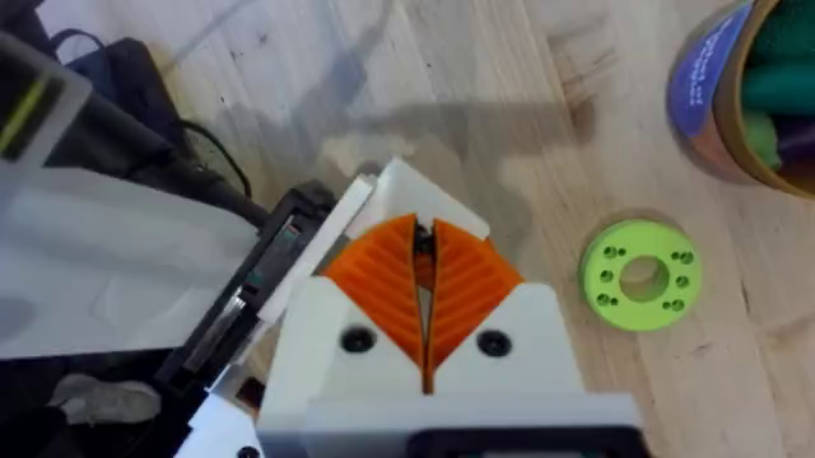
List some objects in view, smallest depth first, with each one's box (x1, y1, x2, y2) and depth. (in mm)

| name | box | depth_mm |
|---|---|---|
| cardboard cylinder container | [667, 0, 815, 198] | 286 |
| lime green ring | [579, 220, 702, 332] | 360 |

